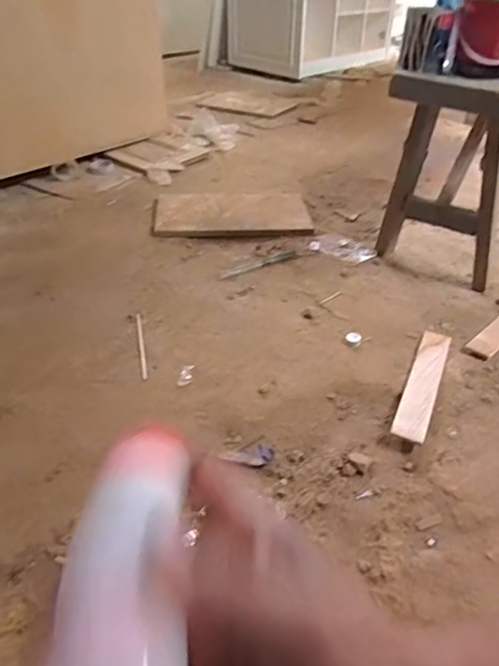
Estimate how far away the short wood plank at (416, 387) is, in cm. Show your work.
Edge pixels: (438, 333), (404, 440)
Actual size ≈ 23.5 cm
Size in the image = √((438 − 404)² + (440 − 333)²) = 112 px
Focal length ≈ 530 px
Distance = focal length × actual size ÷ size in the image = 530 × 23.5 ÷ 112 = 111.2 cm
